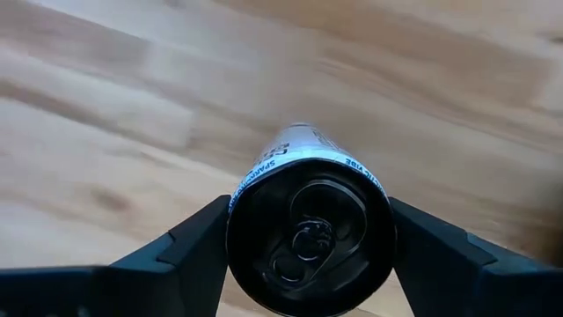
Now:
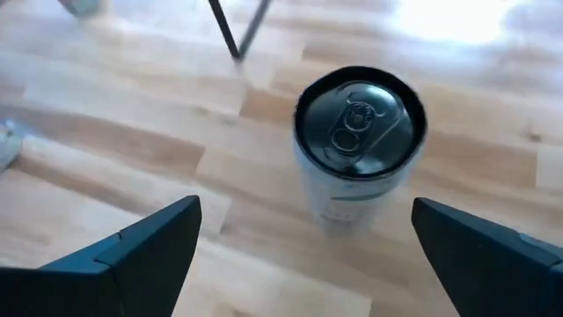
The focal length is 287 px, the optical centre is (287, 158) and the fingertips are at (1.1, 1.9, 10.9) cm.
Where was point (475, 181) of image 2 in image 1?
[468, 98]
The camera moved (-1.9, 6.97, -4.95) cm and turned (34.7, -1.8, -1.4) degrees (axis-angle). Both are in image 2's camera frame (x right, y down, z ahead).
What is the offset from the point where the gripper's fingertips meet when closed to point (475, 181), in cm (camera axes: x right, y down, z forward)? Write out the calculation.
In image 1: (468, 98)
Lens distortion: small
Corrected for the turn = (468, 98) rotated by (-34.7, 1.8, 1.4) degrees = (493, 285)
Disparity in y = 285 − 181 = 104 px
Pixels from centre = 285 − 158 = 127 px
Depth = (focal length × move down − pixels from centre × move ahead) / disparity = (287 × 6.97 − 127 × (-4.95)) / 104 = (2000.39 − (-628.65)) / 104 = 2629.04 / 104 = 25.3 cm
Right of the camera ≈ 16.8 cm
Down from the camera ≈ 2.1 cm
Offset = (right, down, depth) − fingertips = (16.8, 2.1, 25.3) − (1.1, 1.9, 10.9) = (15.7, 0.2, 14.4) cm
Between the fingers? no
